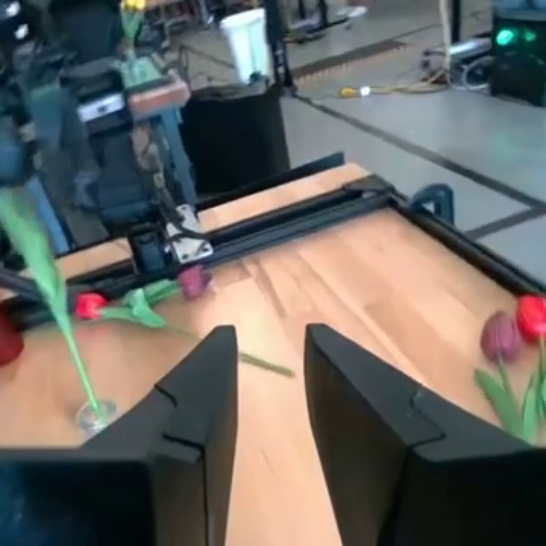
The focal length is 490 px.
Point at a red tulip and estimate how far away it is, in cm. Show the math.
Location: (537, 319)
Opposite edges: (536, 296), (536, 342)
Size in pixels = 342 - 296 = 46 px
Real size: about 4.7 cm
Distance from the camera = focal length * real size / size in pixels = 490 * 4.7 / 46 = 50.1 cm
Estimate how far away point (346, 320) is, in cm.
57.0
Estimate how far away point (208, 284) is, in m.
0.706
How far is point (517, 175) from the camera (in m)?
2.422
